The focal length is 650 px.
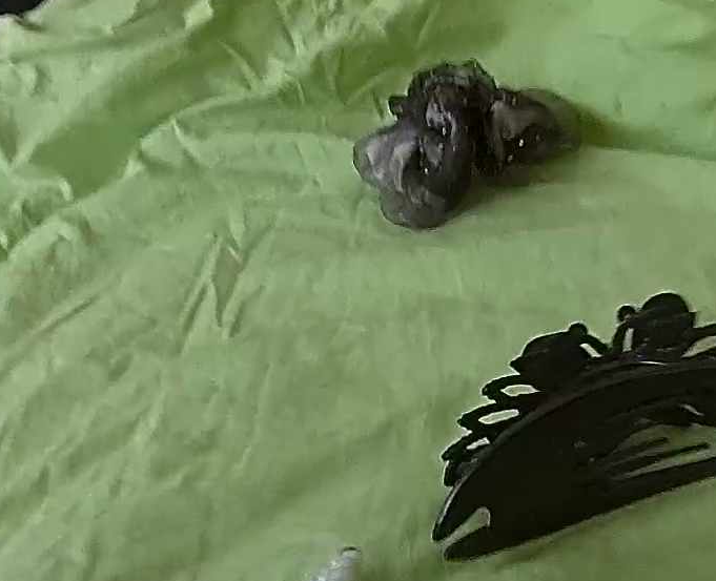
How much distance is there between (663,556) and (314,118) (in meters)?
0.319

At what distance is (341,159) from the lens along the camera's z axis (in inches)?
14.31

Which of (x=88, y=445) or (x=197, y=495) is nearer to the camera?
(x=197, y=495)

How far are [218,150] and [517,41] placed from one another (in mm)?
195

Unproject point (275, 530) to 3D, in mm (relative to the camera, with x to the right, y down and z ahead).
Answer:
(-24, 69, 177)

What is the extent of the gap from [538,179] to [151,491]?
0.219 metres

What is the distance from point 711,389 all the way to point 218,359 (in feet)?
0.590

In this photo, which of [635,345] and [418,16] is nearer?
[635,345]

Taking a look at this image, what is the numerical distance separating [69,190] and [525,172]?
31.8 centimetres

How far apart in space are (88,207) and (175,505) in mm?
266

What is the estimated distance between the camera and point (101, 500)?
20.3 cm

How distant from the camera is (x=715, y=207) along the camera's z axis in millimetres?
241

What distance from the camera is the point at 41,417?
25.5 cm

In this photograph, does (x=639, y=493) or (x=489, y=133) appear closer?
(x=639, y=493)

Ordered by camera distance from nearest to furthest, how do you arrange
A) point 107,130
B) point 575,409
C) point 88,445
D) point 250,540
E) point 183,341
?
point 575,409 < point 250,540 < point 88,445 < point 183,341 < point 107,130

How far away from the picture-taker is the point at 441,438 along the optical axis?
19.0cm

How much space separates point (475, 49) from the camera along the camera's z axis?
1.246 feet

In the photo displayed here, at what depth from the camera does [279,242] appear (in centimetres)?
31.6

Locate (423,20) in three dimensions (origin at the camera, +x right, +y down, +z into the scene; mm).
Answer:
(40, -170, 375)

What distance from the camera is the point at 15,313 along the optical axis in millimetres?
346

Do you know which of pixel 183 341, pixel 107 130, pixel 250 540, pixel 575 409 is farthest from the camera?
pixel 107 130

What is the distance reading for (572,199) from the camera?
0.910 ft

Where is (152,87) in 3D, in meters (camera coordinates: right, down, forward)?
(-0.134, -0.143, 0.409)
